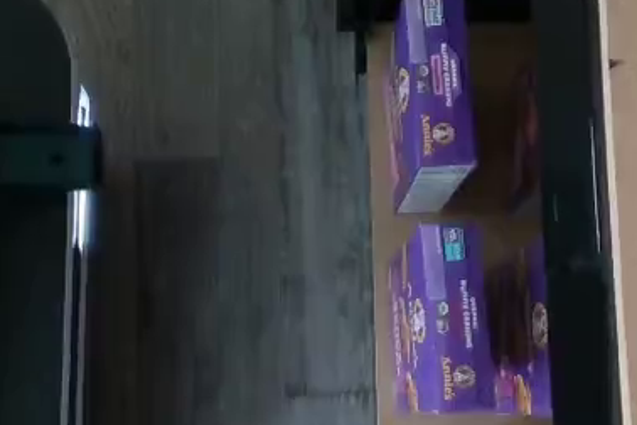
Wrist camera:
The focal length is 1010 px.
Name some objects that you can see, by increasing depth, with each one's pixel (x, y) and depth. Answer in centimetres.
- purple snack box: [440, 333]; 74.1 cm
- purple snack box: [524, 388]; 82.4 cm

